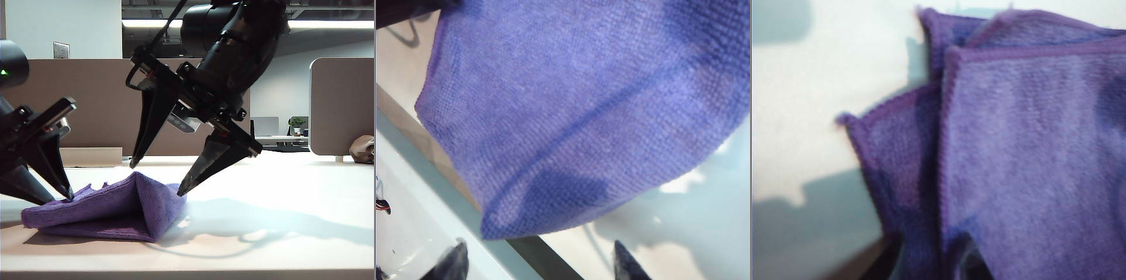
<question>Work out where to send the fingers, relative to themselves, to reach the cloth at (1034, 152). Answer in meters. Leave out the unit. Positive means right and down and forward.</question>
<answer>[0.043, -0.002, 0.050]</answer>
